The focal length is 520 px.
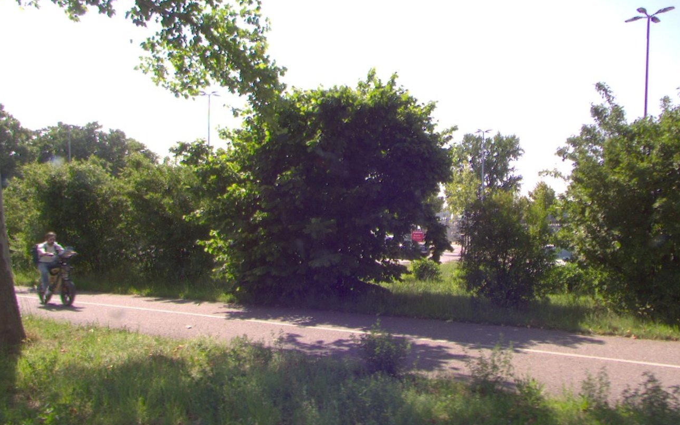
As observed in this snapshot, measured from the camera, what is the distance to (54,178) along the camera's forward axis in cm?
1777

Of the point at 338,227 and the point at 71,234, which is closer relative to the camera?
the point at 338,227

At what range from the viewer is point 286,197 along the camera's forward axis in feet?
39.8

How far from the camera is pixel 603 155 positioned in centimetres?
898

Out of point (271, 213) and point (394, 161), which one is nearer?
point (394, 161)

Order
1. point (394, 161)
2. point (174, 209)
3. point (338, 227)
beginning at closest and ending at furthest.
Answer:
1. point (394, 161)
2. point (338, 227)
3. point (174, 209)

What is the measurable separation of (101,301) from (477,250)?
9.09 meters

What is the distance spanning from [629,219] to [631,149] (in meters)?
1.34

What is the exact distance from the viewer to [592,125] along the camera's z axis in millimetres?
9268

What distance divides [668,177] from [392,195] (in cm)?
590

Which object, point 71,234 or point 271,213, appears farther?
point 71,234

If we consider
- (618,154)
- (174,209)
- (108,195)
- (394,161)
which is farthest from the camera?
(108,195)

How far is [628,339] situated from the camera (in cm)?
734

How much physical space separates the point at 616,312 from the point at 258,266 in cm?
785

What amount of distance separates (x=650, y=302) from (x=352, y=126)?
6569mm

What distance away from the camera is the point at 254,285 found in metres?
11.8

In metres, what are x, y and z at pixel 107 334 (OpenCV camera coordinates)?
(-3.34, 1.71, 7.63)

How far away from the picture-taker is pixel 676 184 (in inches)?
317

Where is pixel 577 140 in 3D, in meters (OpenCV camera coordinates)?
(4.32, -1.26, 9.16)

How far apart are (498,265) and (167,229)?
387 inches

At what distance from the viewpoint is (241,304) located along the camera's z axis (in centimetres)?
1201

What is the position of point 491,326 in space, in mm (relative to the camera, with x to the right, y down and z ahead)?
(2605, 1882, 8613)

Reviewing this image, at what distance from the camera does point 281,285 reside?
40.1 ft
